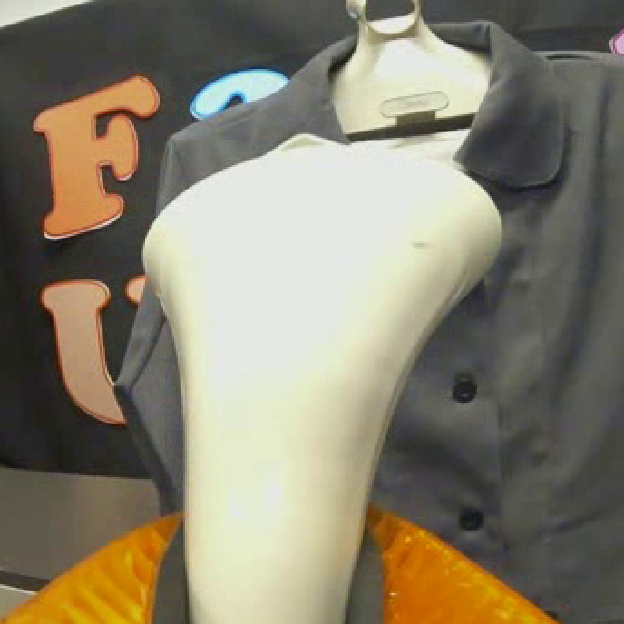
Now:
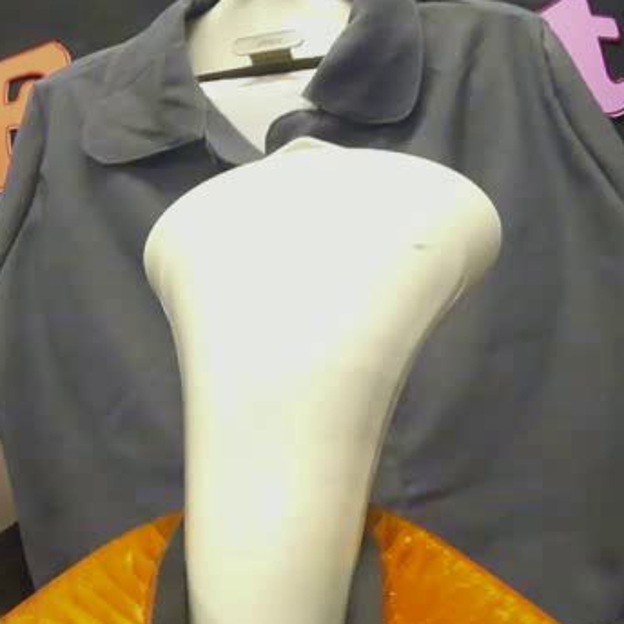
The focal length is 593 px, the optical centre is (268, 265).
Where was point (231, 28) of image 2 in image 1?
[373, 87]
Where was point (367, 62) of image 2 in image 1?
[514, 125]
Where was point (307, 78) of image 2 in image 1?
[457, 141]
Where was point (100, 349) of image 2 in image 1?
hidden
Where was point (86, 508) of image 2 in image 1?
hidden
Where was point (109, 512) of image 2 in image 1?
hidden
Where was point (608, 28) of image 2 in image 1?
out of view
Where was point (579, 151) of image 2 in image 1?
out of view
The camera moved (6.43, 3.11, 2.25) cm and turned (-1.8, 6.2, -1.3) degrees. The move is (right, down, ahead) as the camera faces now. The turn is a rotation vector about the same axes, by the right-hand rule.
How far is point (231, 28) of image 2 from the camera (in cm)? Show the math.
In image 1: (373, 87)
Lens distortion: too large to triangulate
Estimated depth ≈ 41.8 cm
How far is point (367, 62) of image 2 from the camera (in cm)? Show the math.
In image 1: (514, 125)
Lens distortion: too large to triangulate
Estimated depth ≈ 35.8 cm
